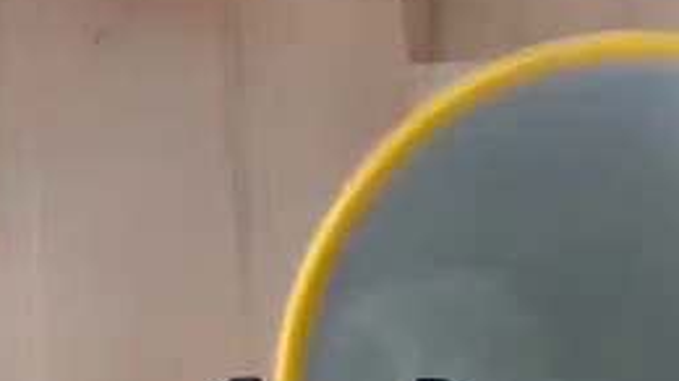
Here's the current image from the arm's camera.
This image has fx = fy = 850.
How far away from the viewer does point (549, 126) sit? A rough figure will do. 11 cm, roughly.
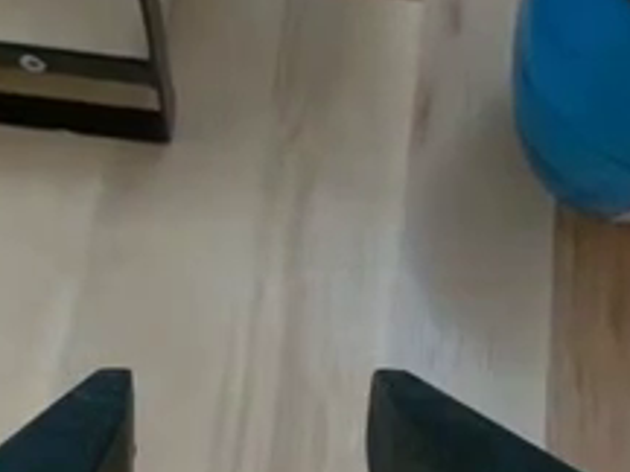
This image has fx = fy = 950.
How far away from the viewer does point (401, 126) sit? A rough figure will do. 30 cm, roughly.
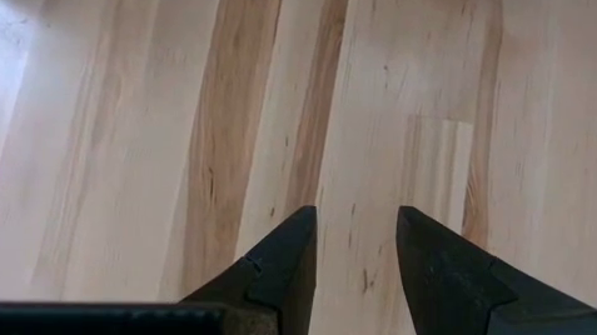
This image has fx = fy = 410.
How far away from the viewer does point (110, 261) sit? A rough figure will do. 27 cm, roughly.
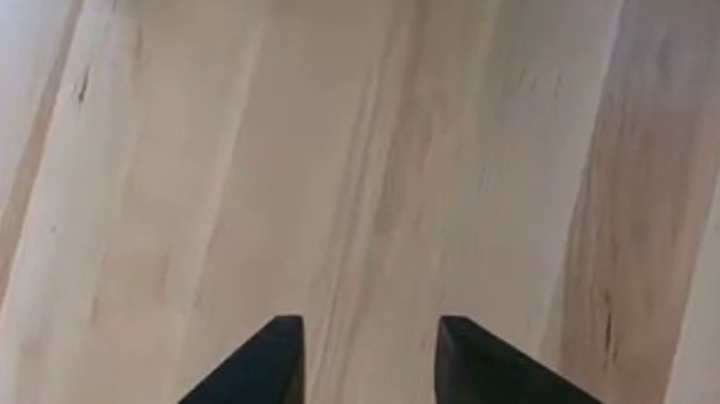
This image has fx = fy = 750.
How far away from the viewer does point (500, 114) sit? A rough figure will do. 29 cm, roughly.
